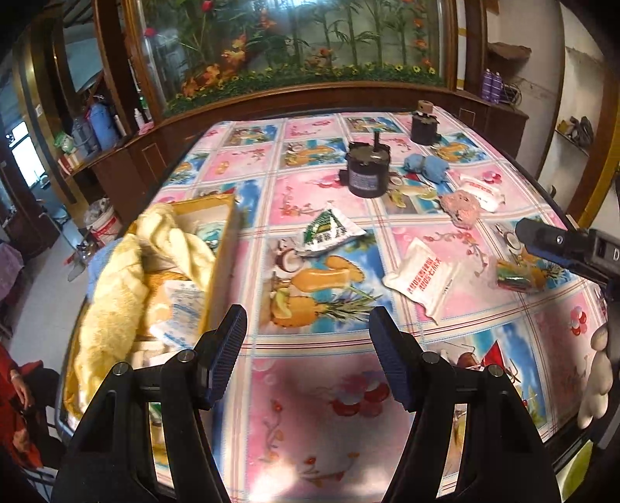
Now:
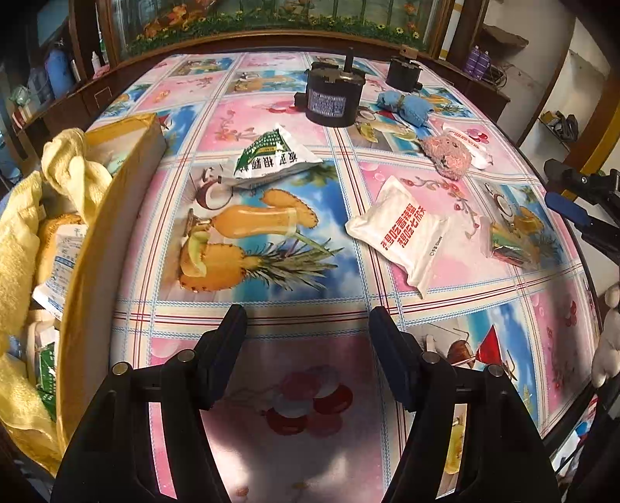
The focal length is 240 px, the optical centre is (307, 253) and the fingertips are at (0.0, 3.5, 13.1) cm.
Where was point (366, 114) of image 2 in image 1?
[395, 180]
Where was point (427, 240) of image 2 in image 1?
[442, 283]
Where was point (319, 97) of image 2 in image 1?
[357, 176]
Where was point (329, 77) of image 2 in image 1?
[363, 161]
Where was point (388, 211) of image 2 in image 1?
[412, 265]
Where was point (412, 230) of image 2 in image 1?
[429, 277]
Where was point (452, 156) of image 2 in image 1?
[463, 209]
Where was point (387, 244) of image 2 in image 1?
[411, 289]
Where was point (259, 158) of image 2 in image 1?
[320, 234]
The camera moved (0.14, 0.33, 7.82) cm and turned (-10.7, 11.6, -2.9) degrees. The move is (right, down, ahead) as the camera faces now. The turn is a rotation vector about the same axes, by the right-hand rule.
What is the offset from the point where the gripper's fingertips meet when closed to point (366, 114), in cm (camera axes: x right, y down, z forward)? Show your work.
Same point in image 1: (395, 180)
Lens distortion: too large to triangulate
Depth ≈ 25.7 cm
Right of the camera ≈ 7.4 cm
Down from the camera ≈ -17.4 cm
Offset = (right, down, depth) − fingertips = (7.4, -17.4, 25.7) − (0.0, 3.5, 13.1) = (7.4, -20.9, 12.6) cm
Is that point where the fingertips would close? no
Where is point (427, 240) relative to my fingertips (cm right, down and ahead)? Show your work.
Same point in image 1: (442, 283)
Lens distortion: too large to triangulate
Depth ≈ 15.3 cm
Right of the camera ≈ 8.5 cm
Down from the camera ≈ -0.9 cm
Offset = (right, down, depth) − fingertips = (8.5, -0.9, 15.3) − (0.0, 3.5, 13.1) = (8.5, -4.4, 2.2) cm
Is that point where the fingertips would close? no
